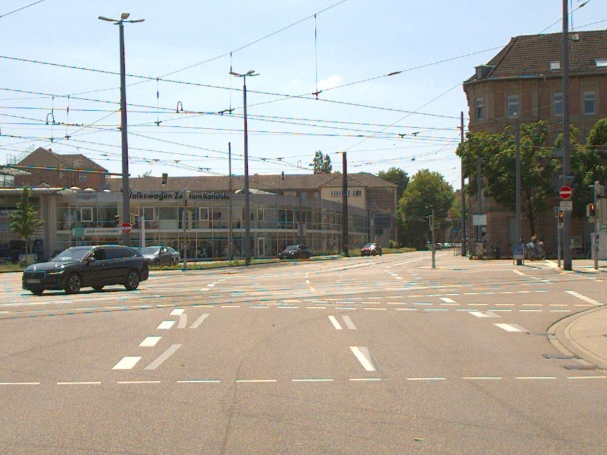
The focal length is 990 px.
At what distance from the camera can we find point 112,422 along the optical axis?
8692 mm

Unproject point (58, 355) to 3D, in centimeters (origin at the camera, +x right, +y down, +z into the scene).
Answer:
(-362, 180, 1443)

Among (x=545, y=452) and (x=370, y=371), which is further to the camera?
(x=370, y=371)

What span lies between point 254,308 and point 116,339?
267 inches

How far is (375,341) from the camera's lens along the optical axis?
1650cm

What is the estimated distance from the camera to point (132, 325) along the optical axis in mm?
18888

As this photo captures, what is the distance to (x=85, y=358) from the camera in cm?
1400

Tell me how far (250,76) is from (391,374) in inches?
2638

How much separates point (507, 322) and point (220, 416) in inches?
478

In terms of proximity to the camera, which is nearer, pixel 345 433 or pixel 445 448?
pixel 445 448

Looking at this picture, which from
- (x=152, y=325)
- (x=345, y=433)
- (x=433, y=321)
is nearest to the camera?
(x=345, y=433)

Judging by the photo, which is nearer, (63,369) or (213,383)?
(213,383)

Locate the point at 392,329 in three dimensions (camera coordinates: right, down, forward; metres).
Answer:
(1.66, 1.83, 18.62)

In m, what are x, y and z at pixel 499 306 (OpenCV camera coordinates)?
(4.79, 1.85, 24.39)

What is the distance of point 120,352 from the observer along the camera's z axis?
1478cm

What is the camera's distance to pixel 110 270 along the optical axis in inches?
1284

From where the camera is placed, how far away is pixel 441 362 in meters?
13.8

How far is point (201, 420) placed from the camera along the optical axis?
29.3ft

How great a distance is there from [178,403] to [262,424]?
1459mm

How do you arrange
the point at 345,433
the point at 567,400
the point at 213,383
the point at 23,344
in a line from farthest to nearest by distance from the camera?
the point at 23,344, the point at 213,383, the point at 567,400, the point at 345,433

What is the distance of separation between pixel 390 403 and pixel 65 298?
19.2 m

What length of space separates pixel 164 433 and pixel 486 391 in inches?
166

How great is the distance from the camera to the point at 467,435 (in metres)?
8.32
